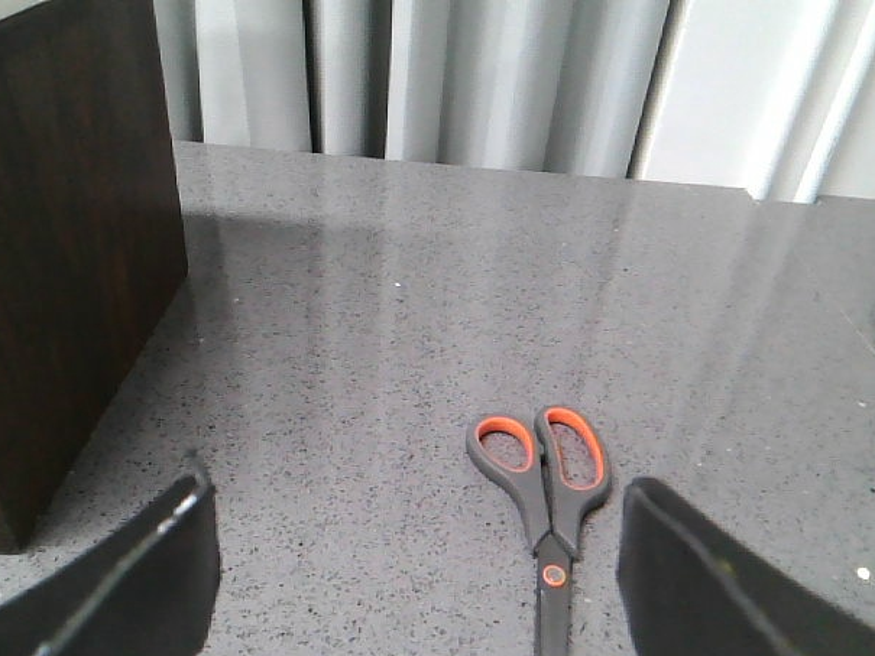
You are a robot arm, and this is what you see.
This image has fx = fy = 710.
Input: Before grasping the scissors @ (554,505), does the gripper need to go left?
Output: No
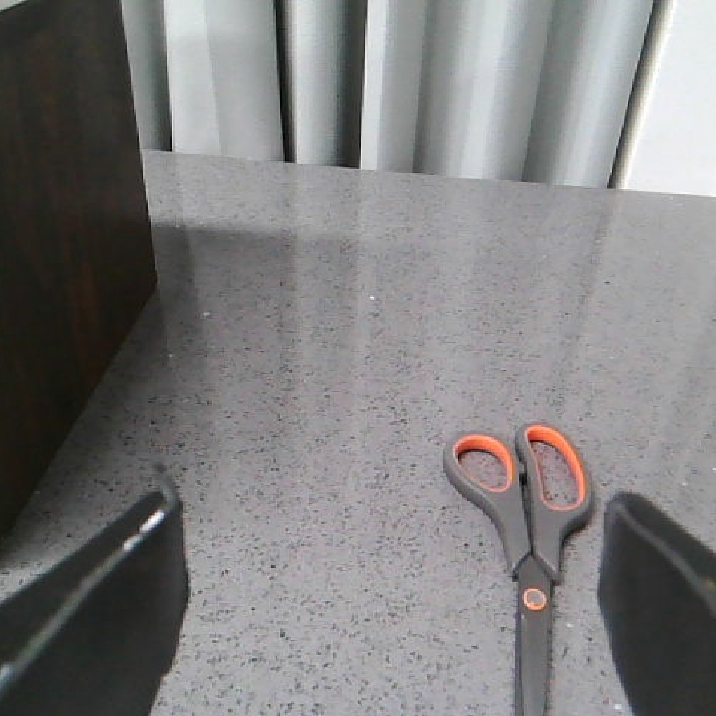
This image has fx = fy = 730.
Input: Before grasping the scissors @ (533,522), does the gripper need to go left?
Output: No
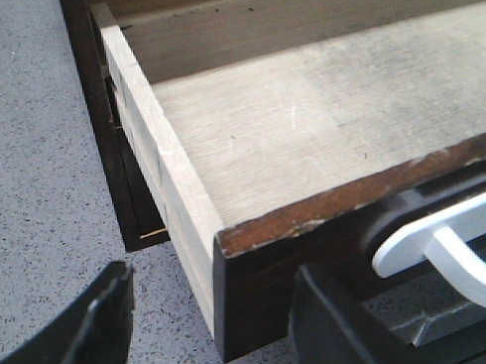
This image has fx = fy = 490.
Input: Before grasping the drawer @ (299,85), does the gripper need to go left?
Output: No
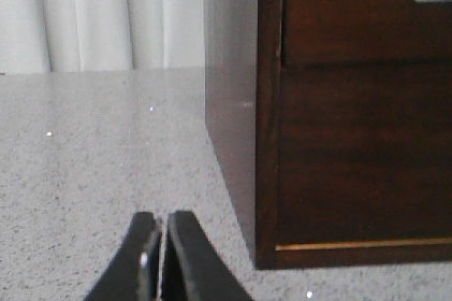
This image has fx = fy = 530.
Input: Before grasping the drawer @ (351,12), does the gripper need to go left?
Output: No
